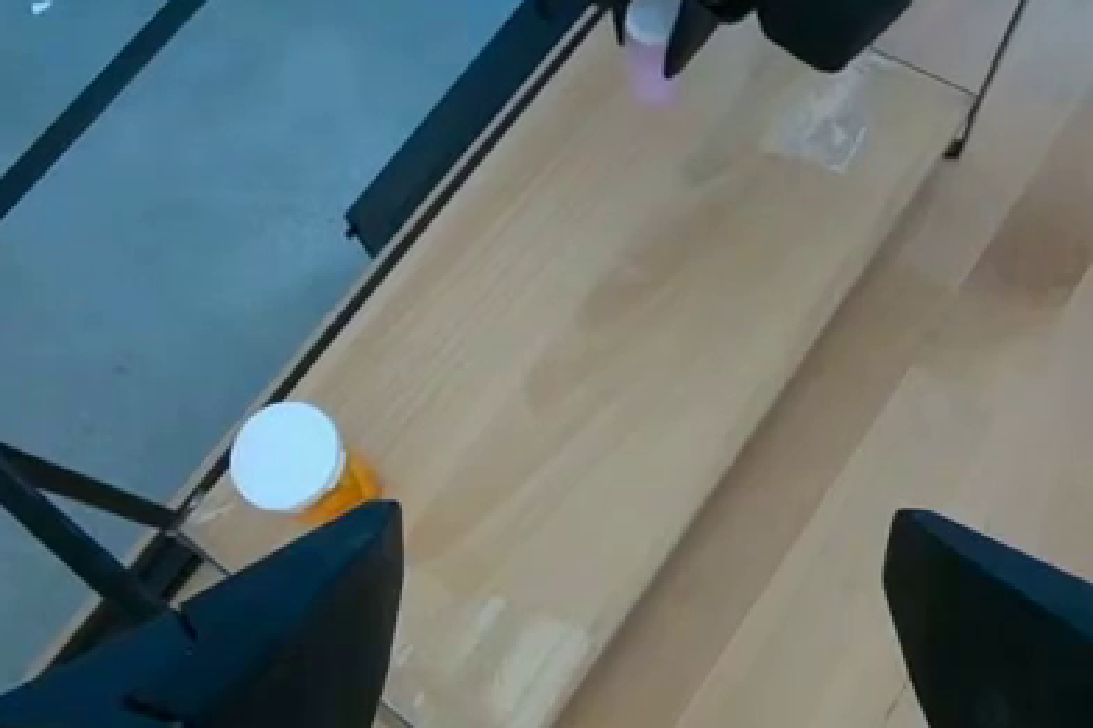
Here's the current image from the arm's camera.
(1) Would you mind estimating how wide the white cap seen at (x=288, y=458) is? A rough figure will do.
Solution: 5 cm
